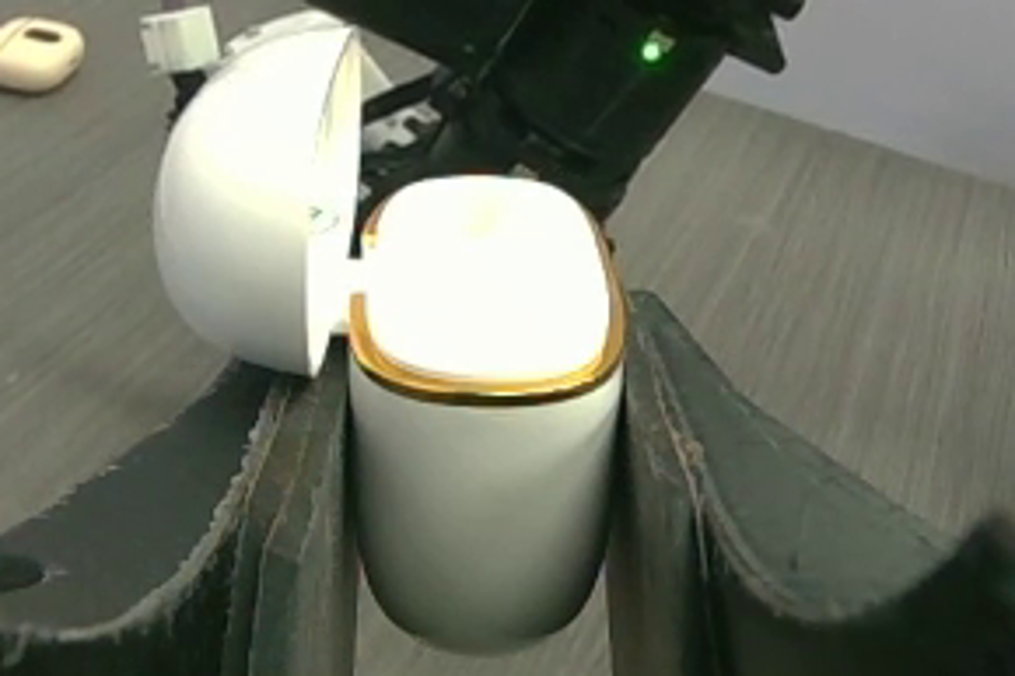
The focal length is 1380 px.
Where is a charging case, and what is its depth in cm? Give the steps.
Position in the image: (484, 306)
Endpoints: (240, 53), (598, 572)
Span in the image = √((598 - 240)² + (572 - 53)²) = 630 px
True span ≈ 5.1 cm
Distance = focal length · true span / span in the image = 1380 · 5.1 / 630 = 11.2 cm
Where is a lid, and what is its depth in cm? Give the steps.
Position in the image: (267, 148)
Endpoints: (238, 355), (274, 38)
Span in the image = √((274 - 238)² + (355 - 38)²) = 319 px
True span ≈ 2.6 cm
Distance = focal length · true span / span in the image = 1380 · 2.6 / 319 = 11.2 cm
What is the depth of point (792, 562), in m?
0.074
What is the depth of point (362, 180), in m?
0.422
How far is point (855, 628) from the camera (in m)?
0.044
